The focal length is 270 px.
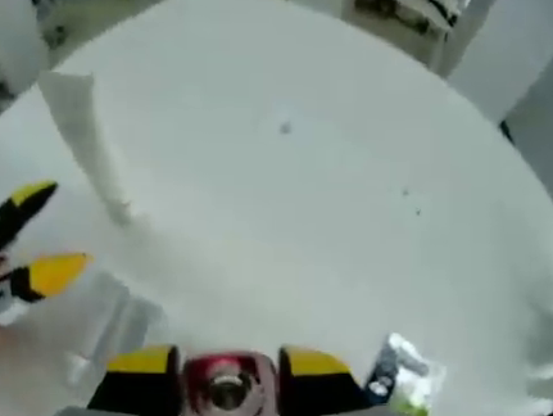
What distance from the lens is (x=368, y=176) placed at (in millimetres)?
230

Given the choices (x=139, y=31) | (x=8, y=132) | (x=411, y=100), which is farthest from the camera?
(x=411, y=100)

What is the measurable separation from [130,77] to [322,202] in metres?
0.223

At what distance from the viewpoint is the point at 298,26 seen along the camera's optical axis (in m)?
0.354

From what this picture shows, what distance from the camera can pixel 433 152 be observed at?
281 mm

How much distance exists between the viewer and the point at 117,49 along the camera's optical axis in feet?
0.813

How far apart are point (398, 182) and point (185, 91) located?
0.703ft

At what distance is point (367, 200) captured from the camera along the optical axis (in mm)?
217

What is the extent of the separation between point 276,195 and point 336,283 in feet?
0.245

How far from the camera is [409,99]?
1.067 ft

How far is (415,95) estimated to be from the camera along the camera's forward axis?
0.336 meters

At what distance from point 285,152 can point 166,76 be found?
146 mm

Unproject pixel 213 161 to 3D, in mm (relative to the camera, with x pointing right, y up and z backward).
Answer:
(-46, 36, -199)

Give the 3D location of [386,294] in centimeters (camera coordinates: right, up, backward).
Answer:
(8.2, -6.0, -18.0)

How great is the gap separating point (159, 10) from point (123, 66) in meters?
0.172

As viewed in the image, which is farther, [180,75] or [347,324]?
[180,75]

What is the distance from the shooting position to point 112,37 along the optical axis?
10.26 inches

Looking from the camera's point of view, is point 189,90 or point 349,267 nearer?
point 349,267

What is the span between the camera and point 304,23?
0.365 meters

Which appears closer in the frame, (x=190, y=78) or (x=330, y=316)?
(x=330, y=316)

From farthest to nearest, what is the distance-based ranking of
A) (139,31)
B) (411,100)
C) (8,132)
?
(411,100) → (139,31) → (8,132)

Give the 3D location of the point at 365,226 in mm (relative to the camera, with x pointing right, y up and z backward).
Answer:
(69, -13, -203)

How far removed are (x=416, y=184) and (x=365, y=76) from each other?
0.542 ft
